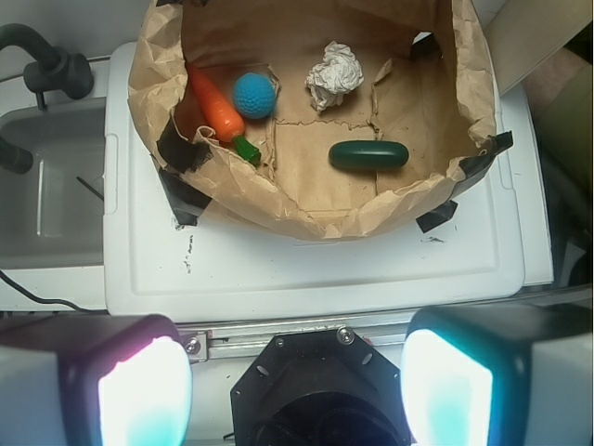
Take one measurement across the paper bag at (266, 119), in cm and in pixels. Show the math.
Actual size ~ 23.6 cm
Opposite edges: (134, 119), (494, 119)
Size in the image = 494 - 134 = 360 px
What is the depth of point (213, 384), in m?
0.286
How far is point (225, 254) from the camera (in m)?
0.294
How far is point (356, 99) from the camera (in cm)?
30.6
